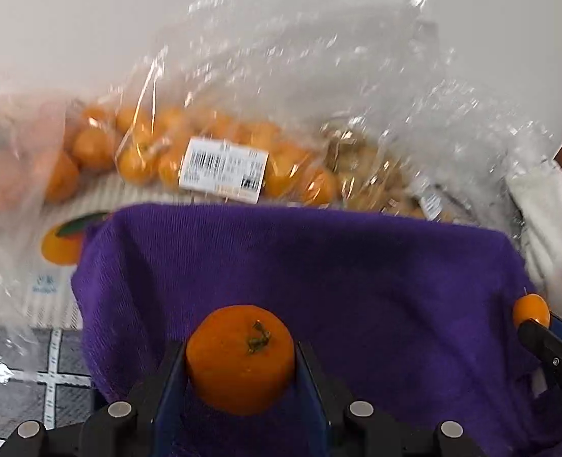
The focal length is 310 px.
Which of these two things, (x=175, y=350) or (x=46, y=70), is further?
(x=46, y=70)

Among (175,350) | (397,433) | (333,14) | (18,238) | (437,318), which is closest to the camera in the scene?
(397,433)

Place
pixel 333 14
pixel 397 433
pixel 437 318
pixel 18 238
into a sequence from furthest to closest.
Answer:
pixel 333 14 → pixel 437 318 → pixel 18 238 → pixel 397 433

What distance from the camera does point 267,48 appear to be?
0.223m

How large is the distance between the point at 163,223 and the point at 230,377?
9.3cm

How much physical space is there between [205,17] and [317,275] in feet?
0.662

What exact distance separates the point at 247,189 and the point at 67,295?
0.444 feet

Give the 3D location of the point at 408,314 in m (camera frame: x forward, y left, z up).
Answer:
(0.196, -0.088, -0.055)

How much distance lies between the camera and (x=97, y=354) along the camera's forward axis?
4.03 inches

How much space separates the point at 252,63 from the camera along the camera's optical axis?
0.225 metres

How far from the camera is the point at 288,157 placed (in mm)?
236

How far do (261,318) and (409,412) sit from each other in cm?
12.1

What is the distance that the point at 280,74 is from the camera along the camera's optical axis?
9.30 inches

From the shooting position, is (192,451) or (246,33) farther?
(246,33)

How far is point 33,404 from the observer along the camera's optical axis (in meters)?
0.098

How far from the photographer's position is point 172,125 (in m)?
0.213

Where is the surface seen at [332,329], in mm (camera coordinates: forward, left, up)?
(174, -31, -58)

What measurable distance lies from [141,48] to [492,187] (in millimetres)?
403

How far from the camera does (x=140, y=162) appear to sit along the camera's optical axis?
207 mm

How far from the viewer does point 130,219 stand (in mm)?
149

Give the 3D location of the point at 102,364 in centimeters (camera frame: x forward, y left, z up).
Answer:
(10.1, 7.1, -5.3)

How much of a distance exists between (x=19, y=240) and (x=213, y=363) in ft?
0.434

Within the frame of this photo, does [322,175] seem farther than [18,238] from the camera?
Yes
